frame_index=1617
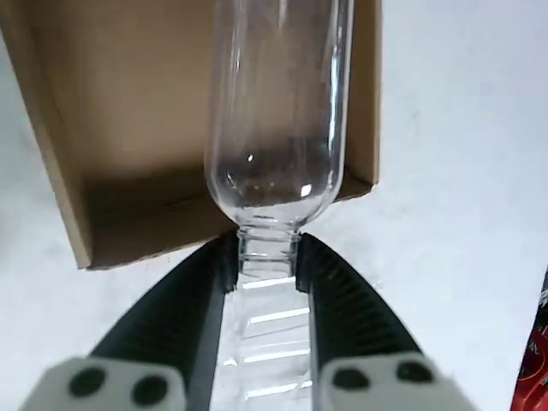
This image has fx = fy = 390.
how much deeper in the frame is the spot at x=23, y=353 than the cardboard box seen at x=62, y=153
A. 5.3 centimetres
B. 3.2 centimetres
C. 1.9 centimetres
A

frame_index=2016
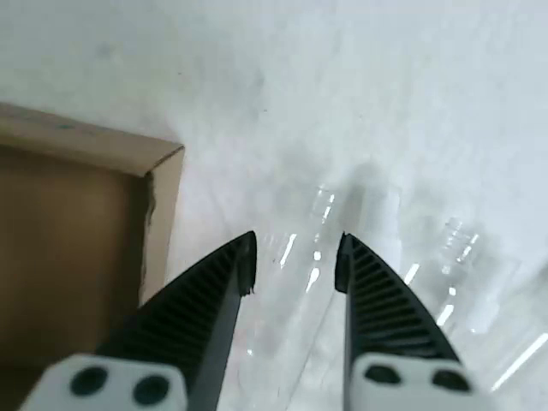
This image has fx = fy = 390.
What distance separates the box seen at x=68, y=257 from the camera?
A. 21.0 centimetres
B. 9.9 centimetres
A

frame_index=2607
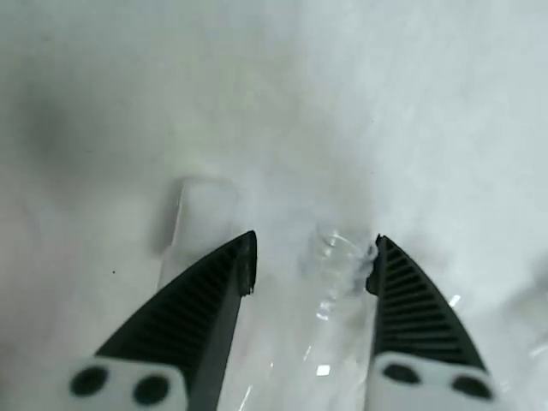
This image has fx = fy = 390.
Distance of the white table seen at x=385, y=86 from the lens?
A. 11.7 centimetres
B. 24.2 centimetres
A

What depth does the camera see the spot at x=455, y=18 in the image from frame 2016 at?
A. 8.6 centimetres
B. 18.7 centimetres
B

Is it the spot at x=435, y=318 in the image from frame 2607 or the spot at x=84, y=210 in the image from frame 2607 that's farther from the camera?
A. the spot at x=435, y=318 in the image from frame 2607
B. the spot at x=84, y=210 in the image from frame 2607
B

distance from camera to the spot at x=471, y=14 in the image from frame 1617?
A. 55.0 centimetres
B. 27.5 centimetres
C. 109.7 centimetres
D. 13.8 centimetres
B

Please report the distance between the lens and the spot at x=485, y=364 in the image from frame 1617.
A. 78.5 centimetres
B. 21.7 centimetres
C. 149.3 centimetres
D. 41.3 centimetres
D

